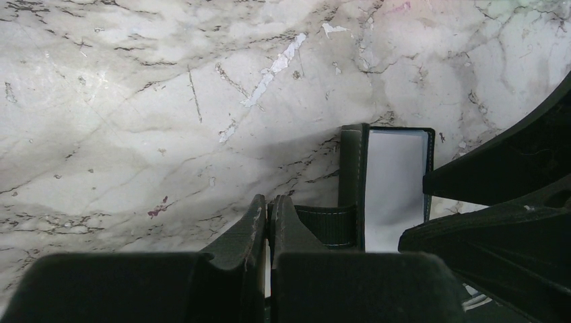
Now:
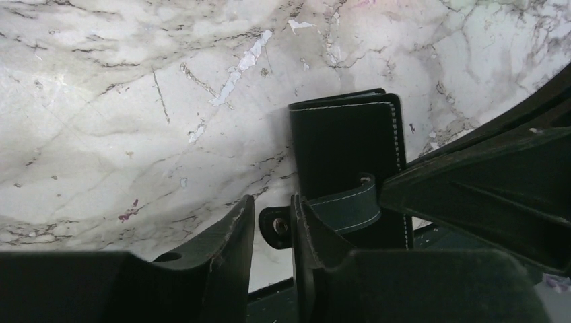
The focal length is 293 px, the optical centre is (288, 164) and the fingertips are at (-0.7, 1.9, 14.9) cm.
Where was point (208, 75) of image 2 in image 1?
[241, 76]
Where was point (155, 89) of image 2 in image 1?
[189, 88]
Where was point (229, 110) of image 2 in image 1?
[260, 111]
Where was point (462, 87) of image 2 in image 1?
[495, 96]
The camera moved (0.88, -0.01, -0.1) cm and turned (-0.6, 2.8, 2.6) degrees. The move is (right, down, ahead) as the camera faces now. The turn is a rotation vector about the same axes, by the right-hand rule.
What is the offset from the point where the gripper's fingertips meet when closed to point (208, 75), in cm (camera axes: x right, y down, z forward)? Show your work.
Match in image 1: (241, 76)
Lens distortion: small
Without the rotation = (241, 76) rotated by (0.6, -2.8, -2.6) degrees = (222, 74)
Disparity in x = 222 - 208 = 14 px
Pixels from centre = 222 - 288 = -66 px
Depth = (focal length * move right - pixels from centre * move ahead) / disparity = (293 * 0.88 - (-66) * (-0.1)) / 14 = (257.84 - 6.6) / 14 = 251.24 / 14 = 17.9 cm
Right of the camera = (x - centre x) * depth / focal length = (208 - 288) * 17.9 / 293 = -4.9 cm
Down from the camera = (y - centre y) * depth / focal length = (75 - 164) * 17.9 / 293 = -5.4 cm
From the fingertips = (right, down, depth) - fingertips = (-4.9, -5.4, 17.9) - (-0.7, 1.9, 14.9) = (-4.2, -7.3, 3.0) cm
Between the fingers? no
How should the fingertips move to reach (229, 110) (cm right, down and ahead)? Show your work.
Match in image 1: (260, 111)
Lens distortion: small
Without the rotation = (260, 111) rotated by (0.6, -2.8, -2.6) degrees = (243, 109)
Disparity in x = 243 - 229 = 14 px
Pixels from centre = 243 - 288 = -45 px
Depth = (focal length * move right - pixels from centre * move ahead) / disparity = (293 * 0.88 - (-45) * (-0.1)) / 14 = (257.84 - 4.5) / 14 = 253.34 / 14 = 18.1 cm
Right of the camera = (x - centre x) * depth / focal length = (229 - 288) * 18.1 / 293 = -3.6 cm
Down from the camera = (y - centre y) * depth / focal length = (110 - 164) * 18.1 / 293 = -3.3 cm
From the fingertips = (right, down, depth) - fingertips = (-3.6, -3.3, 18.1) - (-0.7, 1.9, 14.9) = (-2.9, -5.2, 3.2) cm
Between the fingers? no
